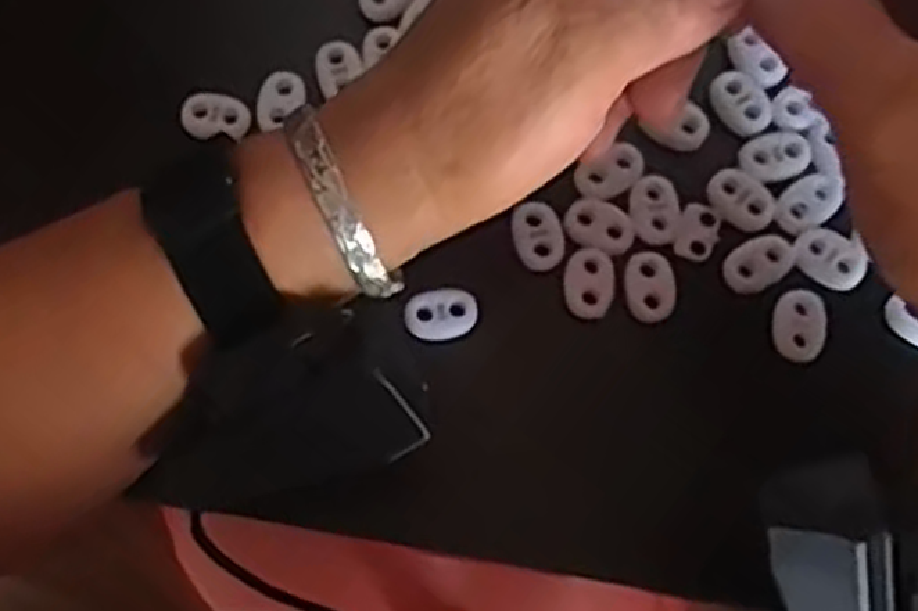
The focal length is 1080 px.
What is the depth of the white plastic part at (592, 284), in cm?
33.7
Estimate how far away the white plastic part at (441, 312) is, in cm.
33.6
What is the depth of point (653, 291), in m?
0.33
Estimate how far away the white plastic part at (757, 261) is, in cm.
33.5
